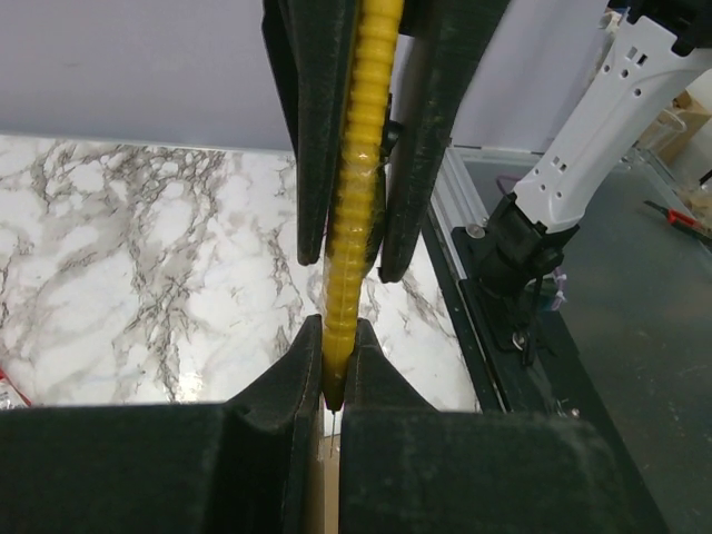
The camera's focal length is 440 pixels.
<question>I want to know how far the surface at (564, 154) is from the camera. I need it in millimetres. Leave out the unit.</question>
<answer>410</answer>
<question>Is the surface at (244, 404) nearer than 50 mm to the camera or not?</question>
<answer>no</answer>
<question>Checking: how far is the surface at (688, 508) from my camera right now in millimetres? Leave out the unit.</question>
<answer>456</answer>
<question>I'd like to know how much farther the surface at (688, 165) is than the surface at (375, 398) from where the camera is. I need it in millimetres. Leave out the unit.</question>
<answer>790</answer>
<question>what depth is the surface at (155, 277) at
I need it in millimetres. Leave out the unit.</question>
<answer>478</answer>
